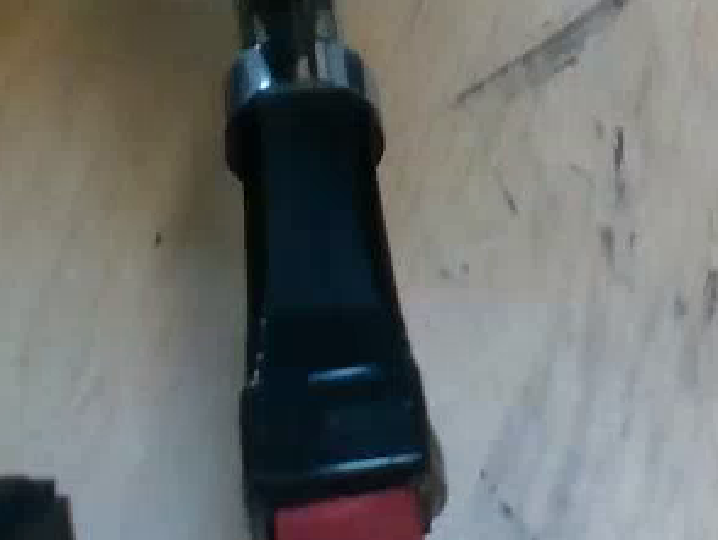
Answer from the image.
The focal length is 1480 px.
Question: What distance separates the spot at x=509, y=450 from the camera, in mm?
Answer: The camera is 333 mm from the spot at x=509, y=450.

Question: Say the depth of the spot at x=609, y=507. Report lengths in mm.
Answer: 327 mm or so.

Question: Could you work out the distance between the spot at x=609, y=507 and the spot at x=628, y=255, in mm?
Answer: Looks like 65 mm.

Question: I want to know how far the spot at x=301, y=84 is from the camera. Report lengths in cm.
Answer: I'd estimate 23.4 cm.

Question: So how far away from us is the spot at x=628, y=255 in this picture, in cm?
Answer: About 35.7 cm from the camera.

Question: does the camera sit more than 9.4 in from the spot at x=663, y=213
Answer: yes

